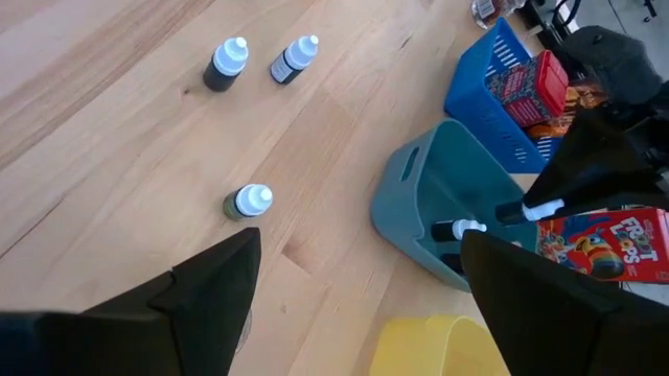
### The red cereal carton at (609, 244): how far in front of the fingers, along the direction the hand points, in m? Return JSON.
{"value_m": 0.218}

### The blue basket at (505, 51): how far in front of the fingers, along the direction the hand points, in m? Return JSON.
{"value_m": 0.318}

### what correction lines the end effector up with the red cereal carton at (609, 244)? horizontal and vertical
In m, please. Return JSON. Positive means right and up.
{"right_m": 0.284, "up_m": -0.129}

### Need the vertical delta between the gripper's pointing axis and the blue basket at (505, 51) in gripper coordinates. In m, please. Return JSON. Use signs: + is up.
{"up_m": 0.064}

